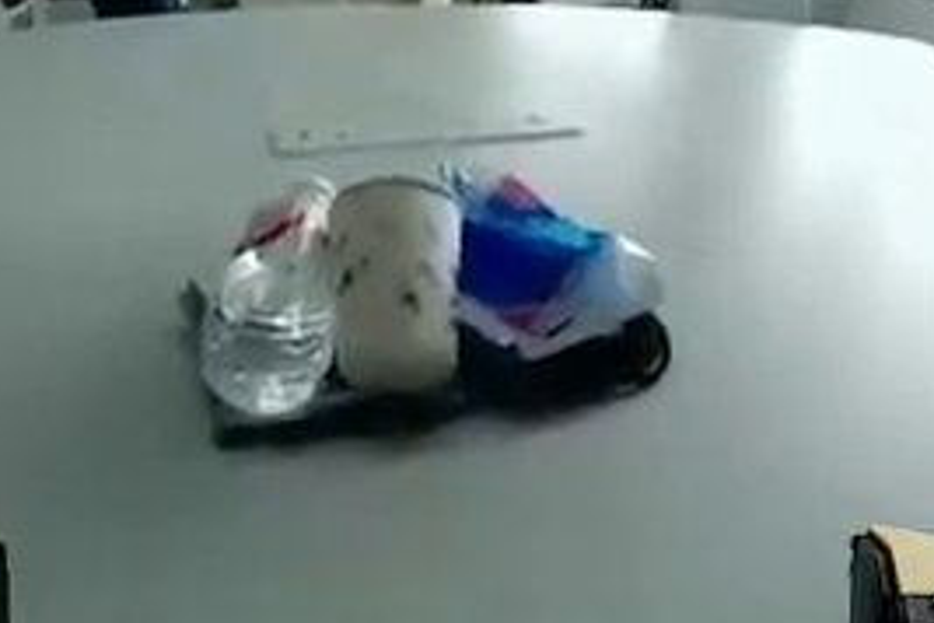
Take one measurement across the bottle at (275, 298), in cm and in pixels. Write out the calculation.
Real span ≈ 5.6 cm
Opposite edges: (215, 297), (331, 300)
Apparent span = √((331 - 215)² + (300 - 297)²) = 116 px
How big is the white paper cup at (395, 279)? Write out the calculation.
Real span ≈ 9.4 cm
Opposite edges: (395, 180), (395, 390)
Apparent span = 390 - 180 = 210 px
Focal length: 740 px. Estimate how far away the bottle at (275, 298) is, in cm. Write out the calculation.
Distance = focal length · real span / apparent span = 740 · 5.6 / 116 = 35.7 cm
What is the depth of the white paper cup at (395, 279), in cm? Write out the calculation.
Distance = focal length · real span / apparent span = 740 · 9.4 / 210 = 33.1 cm
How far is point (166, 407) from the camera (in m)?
0.331
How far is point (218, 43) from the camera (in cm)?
92.2
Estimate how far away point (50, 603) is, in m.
0.228
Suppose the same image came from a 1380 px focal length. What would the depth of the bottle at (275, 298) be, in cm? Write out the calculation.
Distance = focal length · real span / apparent span = 1380 · 5.6 / 116 = 66.6 cm
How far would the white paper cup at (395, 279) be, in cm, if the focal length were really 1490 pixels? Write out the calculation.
Distance = focal length · real span / apparent span = 1490 · 9.4 / 210 = 66.7 cm
